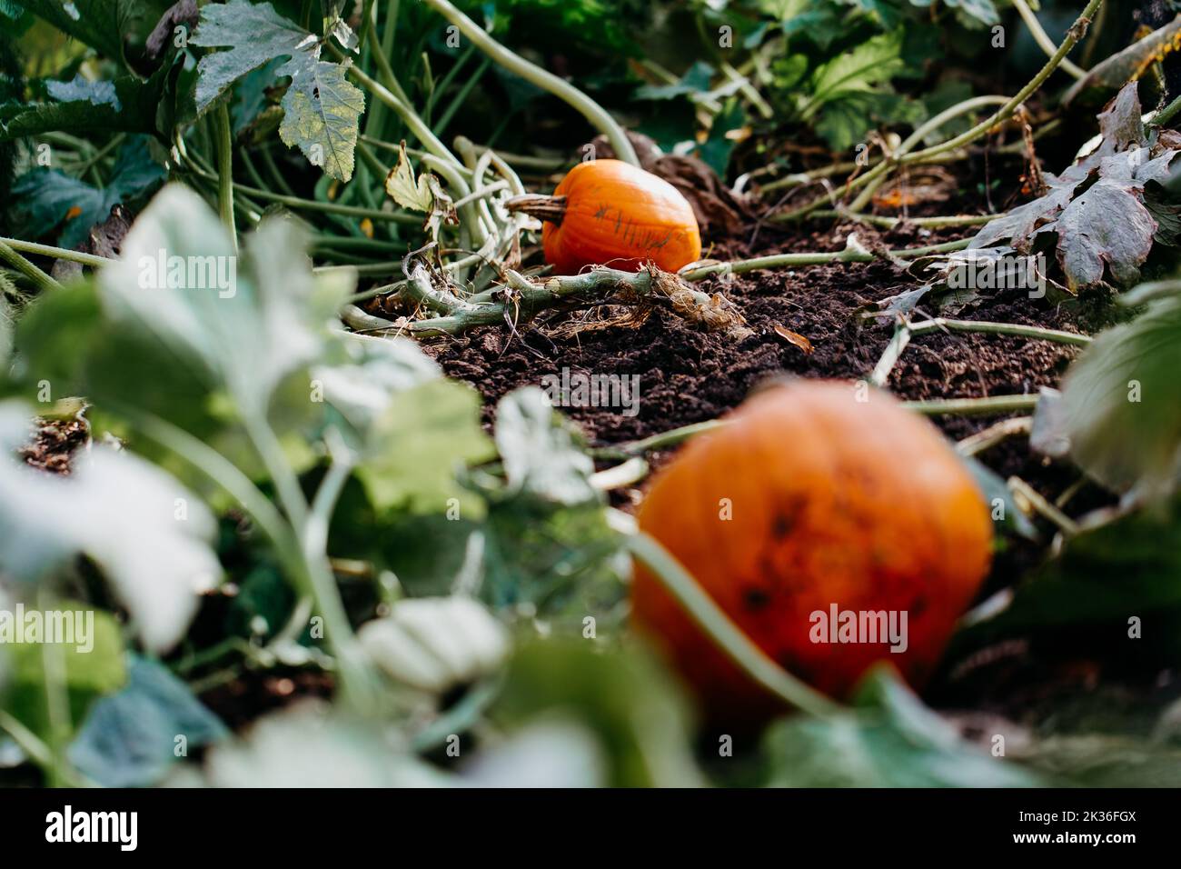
the green stalk @ column 815, row 260 depth value	187.1 cm.
camera depth of the large orange pumpkin @ column 814, row 539	115.6 cm.
the dried vine stem @ column 567, row 294 depth value	178.6 cm.
the surface at column 223, row 697 rearward offset from the green leaf @ column 882, row 746	16.1 cm.
the surface at column 176, row 242 depth from viewpoint	111.1 cm.
the surface at column 125, row 311 distance from viewpoint	108.8 cm.
